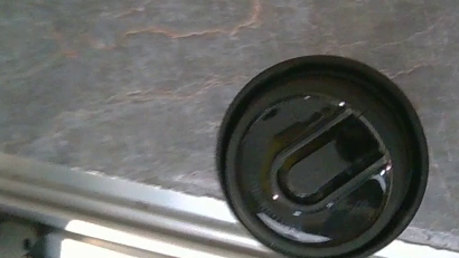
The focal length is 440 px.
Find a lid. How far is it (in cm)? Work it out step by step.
Pixel: (321, 152)
Edge pixels: (217, 159), (427, 159)
Size in pixels = 427 - 217 = 210 px
Real size: about 8.4 cm
Depth = focal length * real size / size in pixels = 440 * 8.4 / 210 = 17.6 cm
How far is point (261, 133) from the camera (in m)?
0.17
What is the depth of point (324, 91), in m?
0.16
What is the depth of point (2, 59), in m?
0.33
